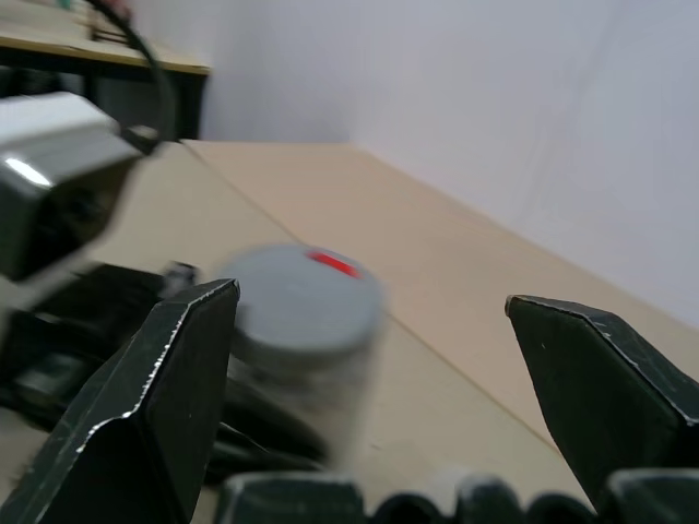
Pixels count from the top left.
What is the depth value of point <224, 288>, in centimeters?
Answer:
That's 9.3 centimeters.
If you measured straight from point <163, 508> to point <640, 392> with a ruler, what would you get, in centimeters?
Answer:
It comes to 7.1 centimeters.
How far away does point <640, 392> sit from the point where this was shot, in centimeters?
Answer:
6.2 centimeters or so.
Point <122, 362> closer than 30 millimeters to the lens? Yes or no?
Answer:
No
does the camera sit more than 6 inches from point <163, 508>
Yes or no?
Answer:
No
